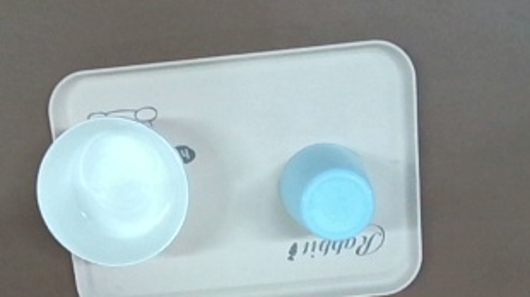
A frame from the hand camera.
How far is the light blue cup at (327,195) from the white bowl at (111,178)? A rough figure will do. 184 millimeters
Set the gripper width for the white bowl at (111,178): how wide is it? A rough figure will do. 117 millimeters
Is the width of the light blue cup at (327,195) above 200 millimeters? nope
